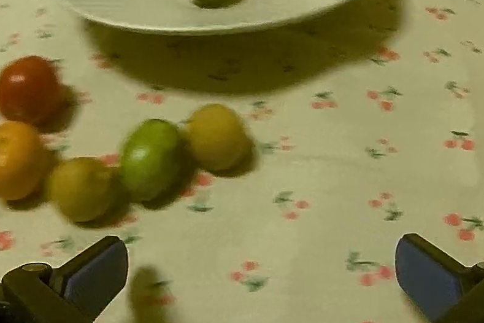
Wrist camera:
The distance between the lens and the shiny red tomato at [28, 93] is 19.5 centimetres.
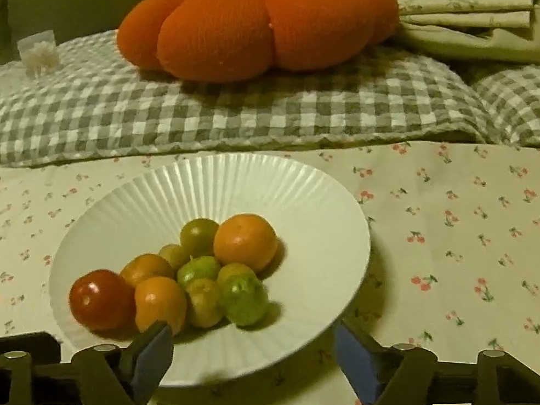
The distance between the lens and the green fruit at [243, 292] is 21.9 centimetres.
